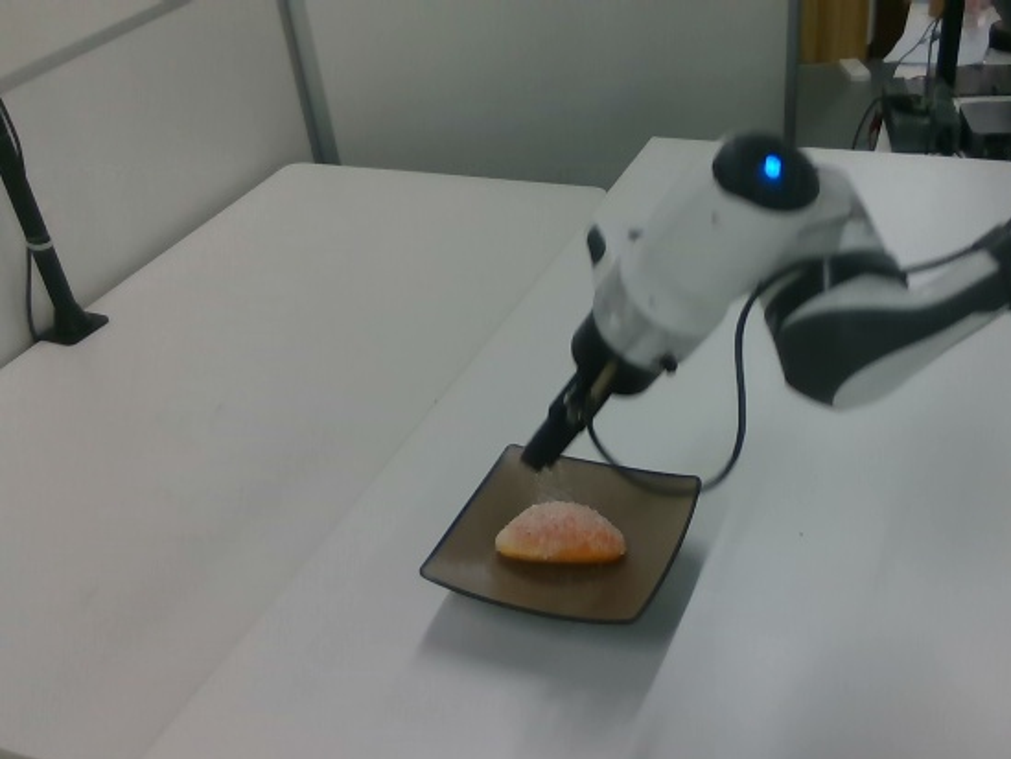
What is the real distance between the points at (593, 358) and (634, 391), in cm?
4.3
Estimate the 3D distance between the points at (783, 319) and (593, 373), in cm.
15.7
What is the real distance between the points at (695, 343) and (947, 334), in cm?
17.2
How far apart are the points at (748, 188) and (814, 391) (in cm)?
15.2
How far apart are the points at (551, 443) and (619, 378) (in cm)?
7.8
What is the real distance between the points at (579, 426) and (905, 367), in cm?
24.8
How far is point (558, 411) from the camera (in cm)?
86.0
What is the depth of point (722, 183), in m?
0.703
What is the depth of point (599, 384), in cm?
86.0
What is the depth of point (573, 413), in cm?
86.8
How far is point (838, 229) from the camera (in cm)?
76.6
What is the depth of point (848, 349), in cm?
73.8
